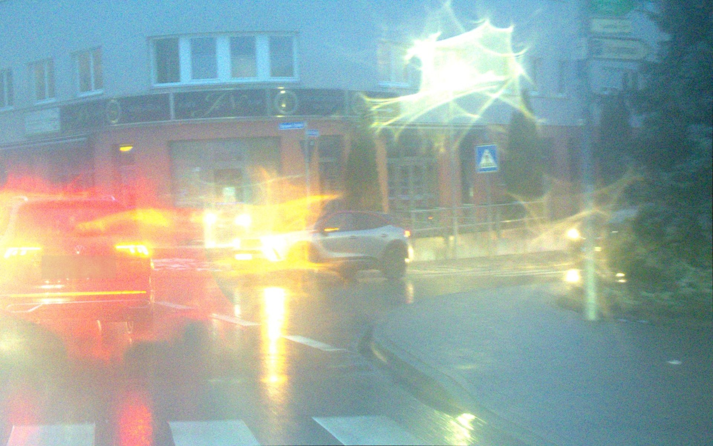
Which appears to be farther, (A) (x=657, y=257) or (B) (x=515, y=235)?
(B) (x=515, y=235)

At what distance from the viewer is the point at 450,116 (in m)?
39.5

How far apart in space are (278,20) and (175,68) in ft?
21.2

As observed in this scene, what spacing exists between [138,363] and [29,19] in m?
28.6

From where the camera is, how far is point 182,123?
1350 inches

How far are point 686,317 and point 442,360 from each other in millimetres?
4632

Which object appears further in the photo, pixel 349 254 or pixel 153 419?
pixel 349 254

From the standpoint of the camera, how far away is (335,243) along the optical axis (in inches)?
1032

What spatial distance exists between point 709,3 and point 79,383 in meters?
8.40

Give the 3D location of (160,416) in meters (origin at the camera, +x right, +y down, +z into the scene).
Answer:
(-2.06, 2.09, 13.54)

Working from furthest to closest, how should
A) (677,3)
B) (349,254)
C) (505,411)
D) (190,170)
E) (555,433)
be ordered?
(190,170)
(349,254)
(677,3)
(505,411)
(555,433)

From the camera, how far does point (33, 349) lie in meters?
13.1

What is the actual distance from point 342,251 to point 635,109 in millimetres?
10210

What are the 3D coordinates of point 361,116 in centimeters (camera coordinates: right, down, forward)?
(21, -285, 3574)

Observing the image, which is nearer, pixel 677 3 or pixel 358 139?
pixel 677 3

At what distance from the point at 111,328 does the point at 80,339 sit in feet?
1.17

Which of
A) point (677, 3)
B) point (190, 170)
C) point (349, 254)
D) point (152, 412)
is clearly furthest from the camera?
point (190, 170)

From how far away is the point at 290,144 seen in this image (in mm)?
32147

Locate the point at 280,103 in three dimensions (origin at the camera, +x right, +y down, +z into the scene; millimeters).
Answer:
(-1970, -3062, 34198)

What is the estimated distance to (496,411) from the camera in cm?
931

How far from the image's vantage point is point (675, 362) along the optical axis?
10.5 meters

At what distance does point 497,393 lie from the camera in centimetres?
976

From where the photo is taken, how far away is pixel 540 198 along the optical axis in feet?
135
